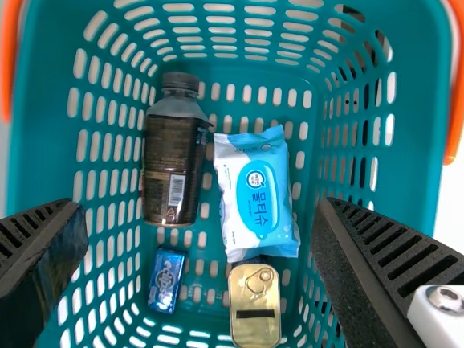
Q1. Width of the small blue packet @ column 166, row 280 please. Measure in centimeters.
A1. Approx. 3.5cm

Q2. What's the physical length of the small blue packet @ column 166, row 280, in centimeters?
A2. Approx. 7.6cm

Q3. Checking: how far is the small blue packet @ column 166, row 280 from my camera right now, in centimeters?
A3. Approx. 38.2cm

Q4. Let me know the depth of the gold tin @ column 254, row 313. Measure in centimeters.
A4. Approx. 35.0cm

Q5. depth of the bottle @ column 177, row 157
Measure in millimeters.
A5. Approx. 322mm

